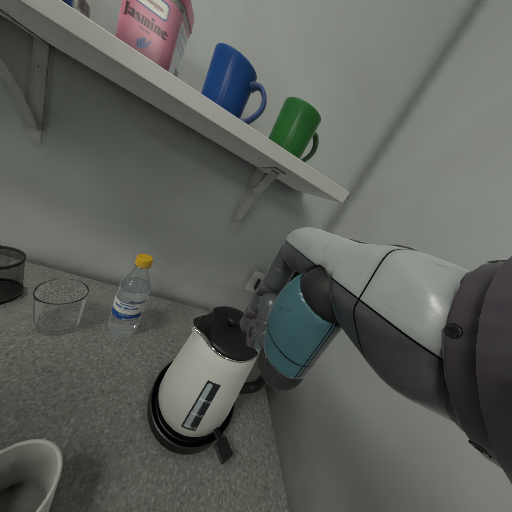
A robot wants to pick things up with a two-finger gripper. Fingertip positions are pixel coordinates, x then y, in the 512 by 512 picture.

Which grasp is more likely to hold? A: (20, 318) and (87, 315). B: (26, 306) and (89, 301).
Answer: B

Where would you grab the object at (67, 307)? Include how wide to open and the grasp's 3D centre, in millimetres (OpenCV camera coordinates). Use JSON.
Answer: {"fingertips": [[27, 303], [89, 300]], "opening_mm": 90, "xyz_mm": [-410, 97, 388]}

